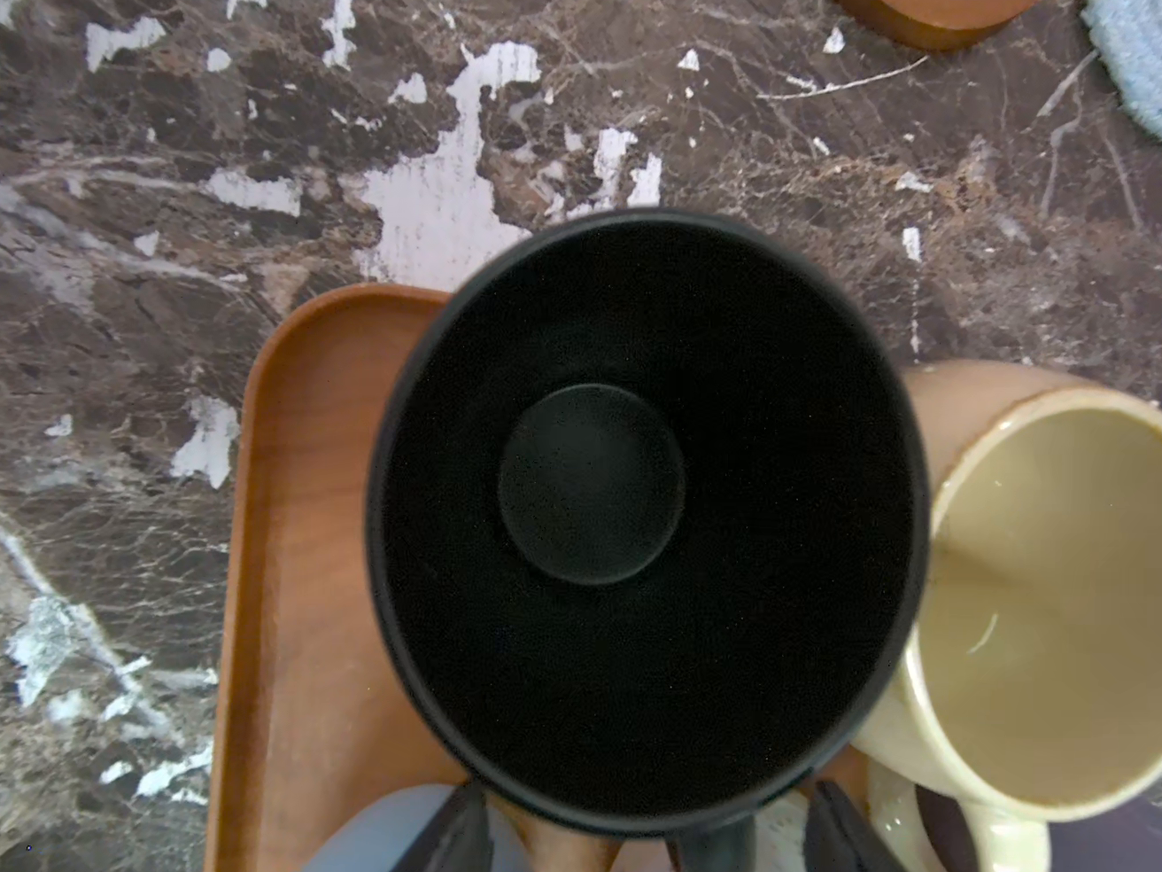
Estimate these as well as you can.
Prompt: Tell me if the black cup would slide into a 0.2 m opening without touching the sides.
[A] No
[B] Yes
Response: [B] Yes

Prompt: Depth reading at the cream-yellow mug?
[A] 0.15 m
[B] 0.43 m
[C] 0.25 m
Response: [A] 0.15 m

